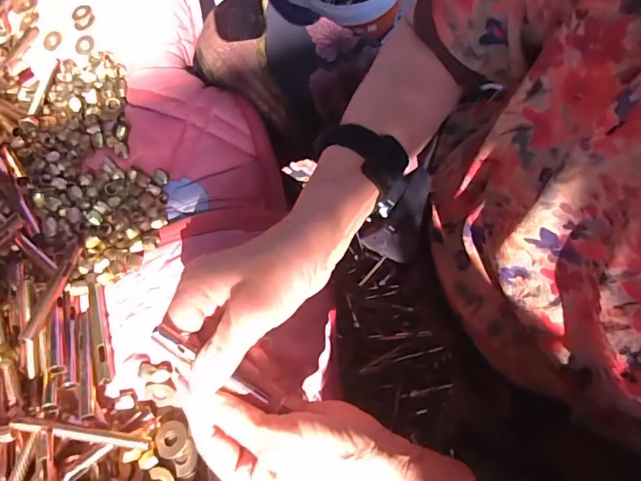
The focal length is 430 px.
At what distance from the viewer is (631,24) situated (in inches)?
7.87

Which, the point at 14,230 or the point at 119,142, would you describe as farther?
the point at 119,142

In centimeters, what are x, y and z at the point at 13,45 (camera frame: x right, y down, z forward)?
(-35.9, -22.8, 47.2)

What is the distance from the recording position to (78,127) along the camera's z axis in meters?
0.415

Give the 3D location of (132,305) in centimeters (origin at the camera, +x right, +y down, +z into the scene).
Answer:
(-15.9, 5.4, 35.7)

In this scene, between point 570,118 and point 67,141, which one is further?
point 67,141

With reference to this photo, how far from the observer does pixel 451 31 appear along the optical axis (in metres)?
0.294

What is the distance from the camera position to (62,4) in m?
0.478

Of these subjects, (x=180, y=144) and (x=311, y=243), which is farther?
(x=180, y=144)

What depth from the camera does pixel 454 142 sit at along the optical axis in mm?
446

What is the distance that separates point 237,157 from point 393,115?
16.5 cm

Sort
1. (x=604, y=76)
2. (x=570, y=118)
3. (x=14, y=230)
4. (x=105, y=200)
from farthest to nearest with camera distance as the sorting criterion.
(x=105, y=200) > (x=14, y=230) > (x=570, y=118) > (x=604, y=76)

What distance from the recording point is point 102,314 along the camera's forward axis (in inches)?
14.04

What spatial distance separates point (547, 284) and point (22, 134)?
0.483 metres

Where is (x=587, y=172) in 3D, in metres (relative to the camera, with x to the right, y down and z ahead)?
(0.144, -0.038, 0.243)

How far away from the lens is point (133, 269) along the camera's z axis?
0.366m

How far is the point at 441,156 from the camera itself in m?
0.451

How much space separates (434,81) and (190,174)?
23.1 cm

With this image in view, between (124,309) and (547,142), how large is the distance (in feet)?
1.105

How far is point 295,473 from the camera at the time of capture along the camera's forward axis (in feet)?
0.805

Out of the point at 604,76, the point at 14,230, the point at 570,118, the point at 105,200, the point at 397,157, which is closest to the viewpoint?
the point at 604,76

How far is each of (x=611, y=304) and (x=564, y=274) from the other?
42 millimetres

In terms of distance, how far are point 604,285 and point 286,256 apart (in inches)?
7.34
